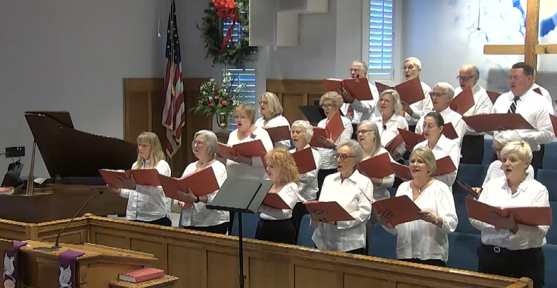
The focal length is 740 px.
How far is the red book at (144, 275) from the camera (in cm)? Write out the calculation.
Edges: (119, 279), (163, 270)
Actual size ≈ 22.5 cm
Size in pixels = sqrt((163 - 119)^2 + (279 - 270)^2) = 45 px
Distance from the camera = focal length * actual size / size in pixels = 740 * 22.5 / 45 = 370.0 cm
